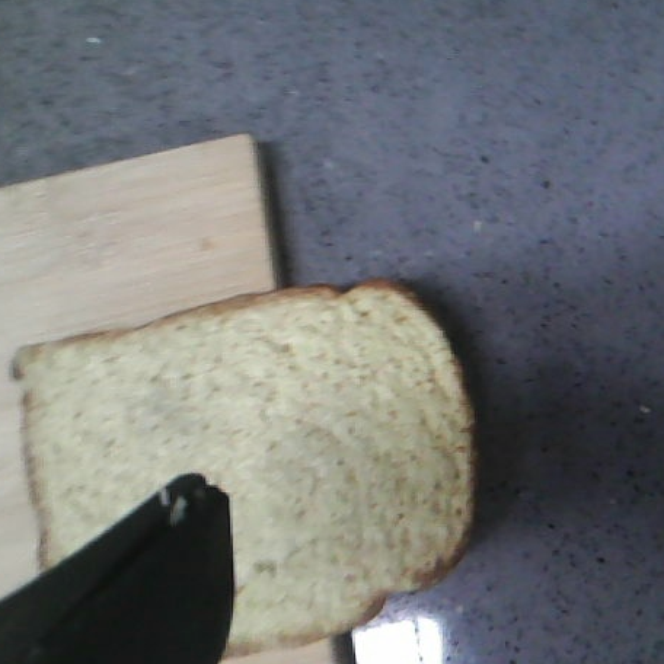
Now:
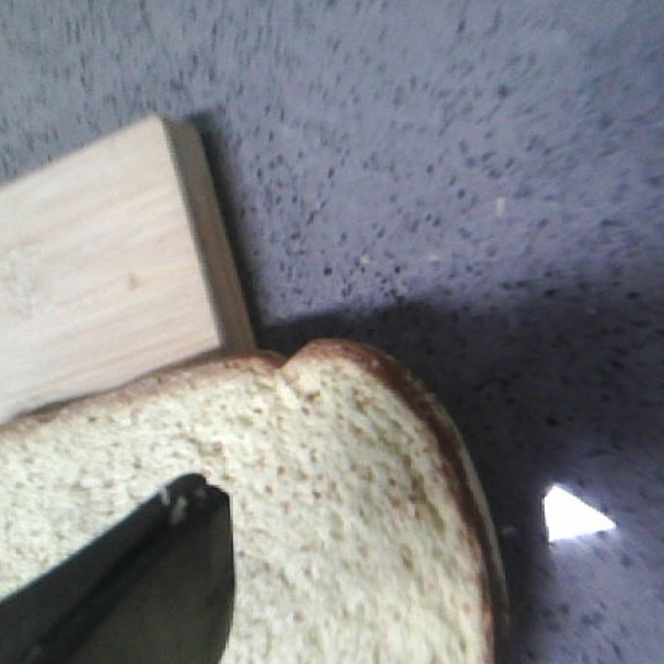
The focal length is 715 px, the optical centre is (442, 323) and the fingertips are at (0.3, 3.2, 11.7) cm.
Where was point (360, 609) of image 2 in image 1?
[387, 454]
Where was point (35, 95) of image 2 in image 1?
[116, 111]
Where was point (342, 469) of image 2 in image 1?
[382, 361]
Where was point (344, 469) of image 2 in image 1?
[383, 361]
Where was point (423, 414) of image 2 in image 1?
[442, 326]
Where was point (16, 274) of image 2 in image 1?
[92, 232]
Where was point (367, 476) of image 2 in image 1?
[399, 366]
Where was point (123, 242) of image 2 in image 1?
[201, 216]
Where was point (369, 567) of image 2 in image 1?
[396, 425]
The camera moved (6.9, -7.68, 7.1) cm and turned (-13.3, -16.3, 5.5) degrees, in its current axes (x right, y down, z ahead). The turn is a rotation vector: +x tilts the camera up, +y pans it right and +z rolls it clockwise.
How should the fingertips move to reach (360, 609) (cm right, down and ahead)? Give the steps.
Match in image 1: (387, 454)
Lens distortion: small
Corrected for the turn = (387, 454) rotated by (13.3, 16.3, -5.5) degrees = (598, 281)
Disparity in y = 281 - 609 = -328 px
Pixels from centre = 281 - 323 = -42 px
Depth = (focal length × move down - pixels from centre × move ahead) / disparity = (715 × (-7.68) - (-42) × 7.1) / (-328) = (-5491.2 - (-298.2)) / (-328) = -5193 / (-328) = 15.8 cm
Right of the camera = (x - centre x) × depth / focal length = (360 - 442) × 15.8 / 715 = -1.8 cm
Down from the camera = (y - centre y) × depth / focal length = (609 - 323) × 15.8 / 715 = 6.3 cm
From the fingertips = (right, down, depth) - fingertips = (-1.8, 6.3, 15.8) - (0.3, 3.2, 11.7) = (-2.1, 3.1, 4.1) cm
Would closing now pinch that exact spot? no
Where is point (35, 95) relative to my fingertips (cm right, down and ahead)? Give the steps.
Match in image 1: (116, 111)
Lens distortion: small
Corrected for the turn = (116, 111) rotated by (13.3, 16.3, -5.5) degrees = (295, -33)
Disparity in x = 295 - 35 = 260 px
Pixels from centre = 295 - 442 = -147 px
Depth = (focal length × move right - pixels from centre × move ahead) / disparity = (715 × 6.9 - (-147) × 7.1) / 260 = (4933.5 - (-1043.7)) / 260 = 5977.2 / 260 = 23.0 cm
Right of the camera ≈ -12.9 cm
Down from the camera ≈ -7.3 cm
From the fingertips = (right, down, depth) - fingertips = (-12.9, -7.3, 23.0) - (0.3, 3.2, 11.7) = (-13.2, -10.5, 11.3) cm
Would closing now pinch that exact spot? no
